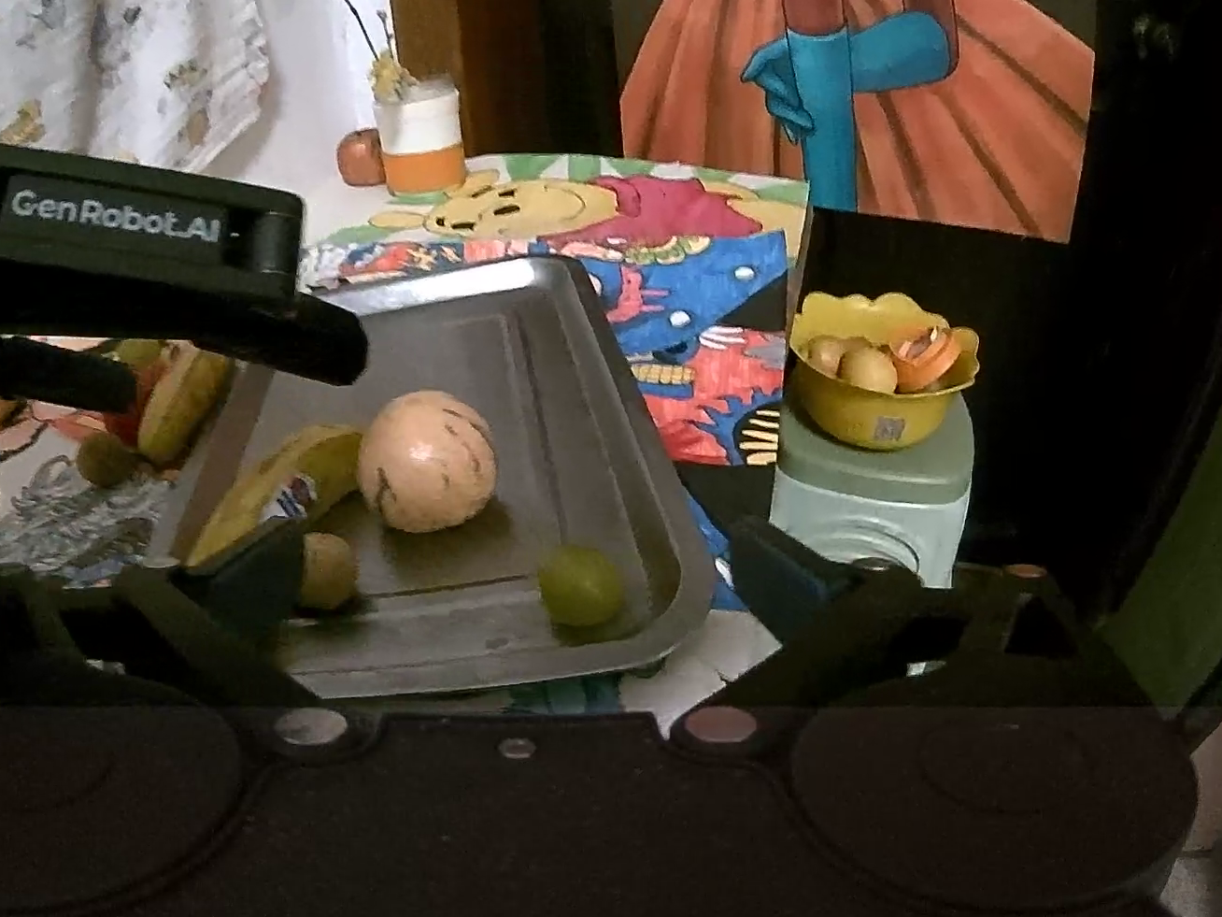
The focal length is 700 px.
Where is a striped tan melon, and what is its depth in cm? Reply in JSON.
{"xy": [428, 463], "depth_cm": 23.7}
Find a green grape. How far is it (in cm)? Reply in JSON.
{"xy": [582, 584], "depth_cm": 20.4}
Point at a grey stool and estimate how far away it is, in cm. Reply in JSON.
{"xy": [870, 489], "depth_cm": 63.8}
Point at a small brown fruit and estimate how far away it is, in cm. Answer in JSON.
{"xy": [328, 568], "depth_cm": 22.0}
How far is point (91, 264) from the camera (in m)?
0.085
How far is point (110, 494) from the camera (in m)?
0.292
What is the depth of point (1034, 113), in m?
0.607
